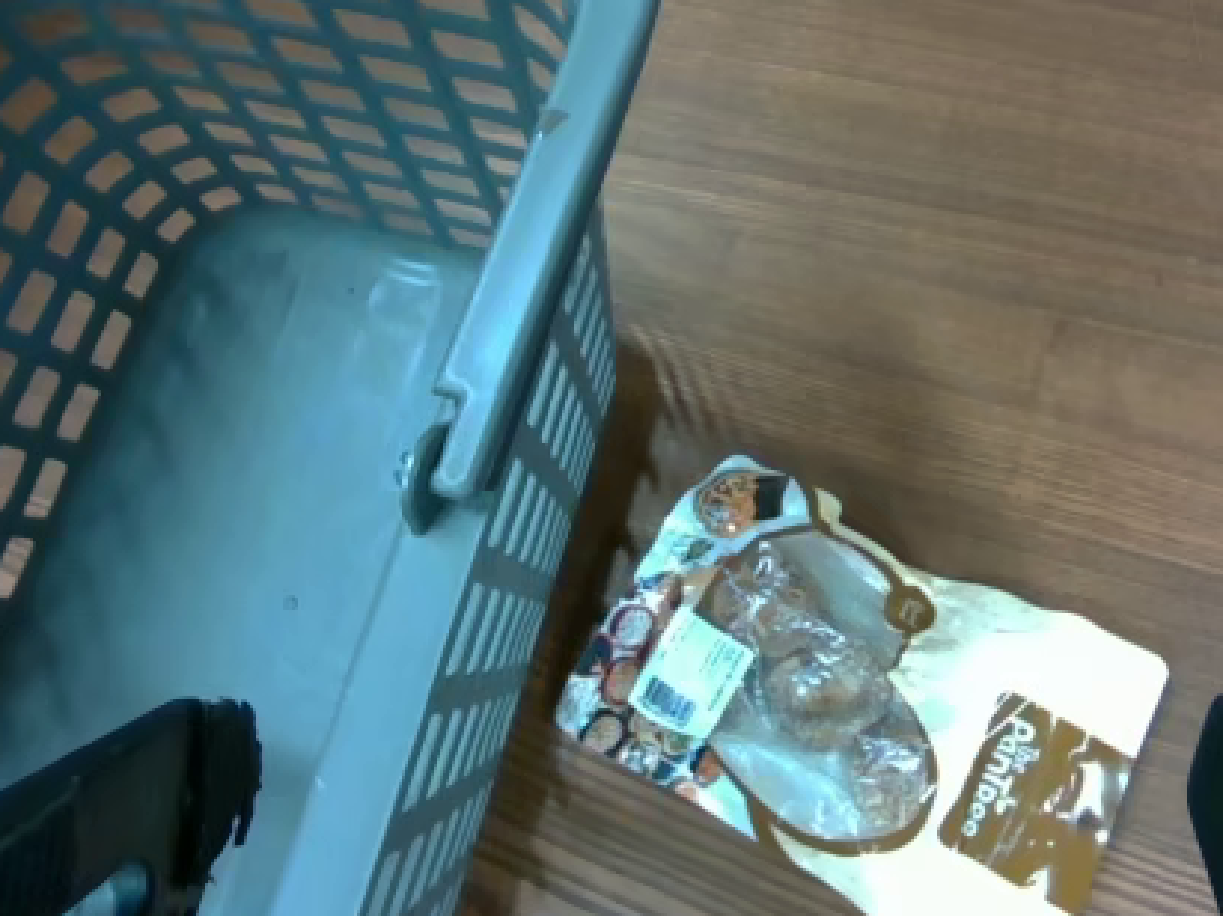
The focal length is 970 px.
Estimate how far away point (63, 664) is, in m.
0.438
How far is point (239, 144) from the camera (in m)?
0.426
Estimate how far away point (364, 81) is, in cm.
35.0
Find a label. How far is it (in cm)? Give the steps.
Position in the image: (694, 670)
Opposite edges: (663, 723), (719, 629)
Span in pixels = sqrt((719 - 663)^2 + (723 - 629)^2) = 109 px
True span: about 4.8 cm
Depth = focal length * true span / span in pixels = 970 * 4.8 / 109 = 42.7 cm
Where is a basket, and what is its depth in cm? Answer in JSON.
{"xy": [191, 114], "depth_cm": 40.9}
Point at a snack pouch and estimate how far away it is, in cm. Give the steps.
Position in the image: (885, 715)
Opposite edges: (635, 584), (1106, 839)
Span in pixels = sqrt((1106 - 635)^2 + (839 - 584)^2) = 536 px
True span: about 22.4 cm
Depth = focal length * true span / span in pixels = 970 * 22.4 / 536 = 40.5 cm
